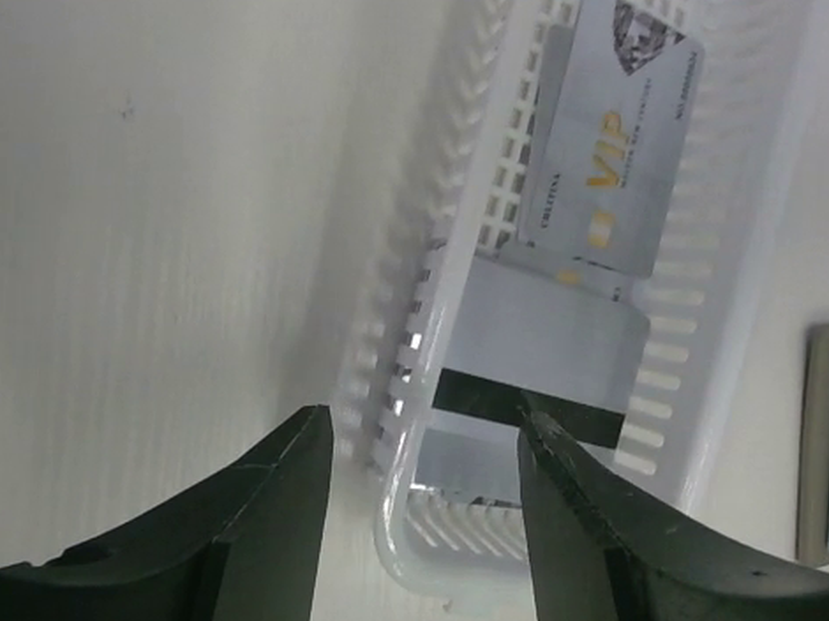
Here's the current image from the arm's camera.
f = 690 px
[INFO] the VIP credit card at x=597, y=203 tip-to-tip length: 8.5 cm
[INFO] the VIP credit card at x=597, y=203 distance from viewpoint: 23.0 cm
